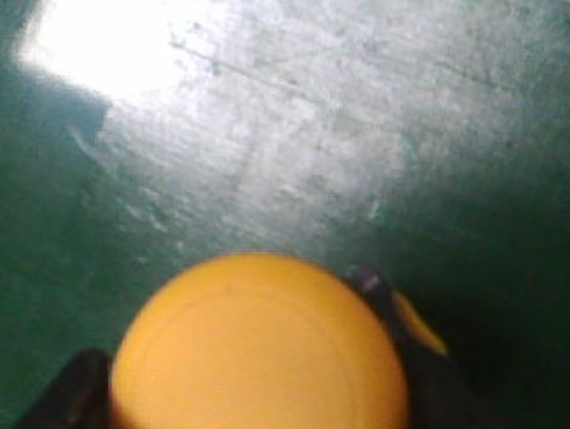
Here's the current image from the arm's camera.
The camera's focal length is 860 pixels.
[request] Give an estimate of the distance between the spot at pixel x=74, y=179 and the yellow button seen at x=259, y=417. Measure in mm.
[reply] 104 mm
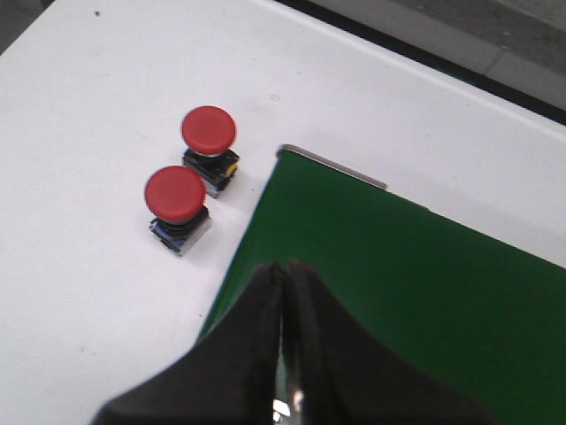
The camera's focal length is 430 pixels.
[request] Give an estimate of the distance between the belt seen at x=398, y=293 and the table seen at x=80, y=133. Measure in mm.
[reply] 283 mm
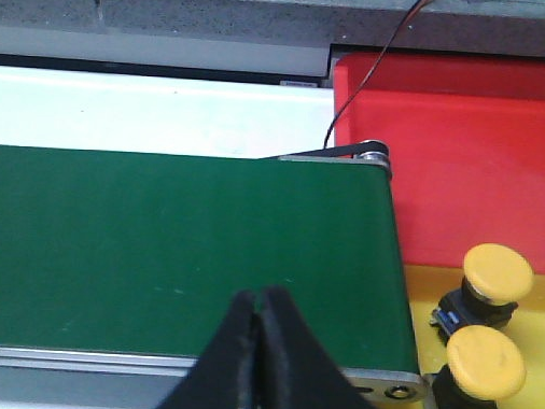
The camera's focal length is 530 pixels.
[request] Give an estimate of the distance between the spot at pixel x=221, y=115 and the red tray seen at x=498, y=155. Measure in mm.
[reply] 255 mm
